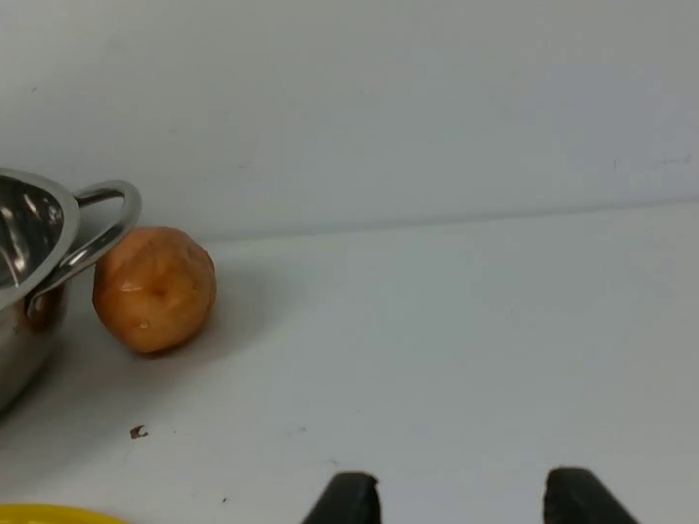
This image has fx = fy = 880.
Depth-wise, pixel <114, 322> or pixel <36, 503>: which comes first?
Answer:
pixel <36, 503>
